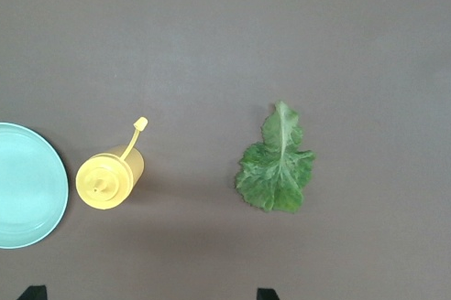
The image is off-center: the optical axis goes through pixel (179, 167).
Estimate the position of the yellow squeeze bottle with respect to the gripper's fingertips: three numbers x, y, z in centimeters, camera axes x right, y down, z forward. Answer: (-6.6, -4.7, 23.1)
In centimeters, how far is the ruffled green lettuce leaf from the fingertips along x, y and z, given camera axes x right, y down, z forward? Positive values mean it lies in that axis's positive direction from the fingertips. Answer: (16.2, -6.9, 38.2)
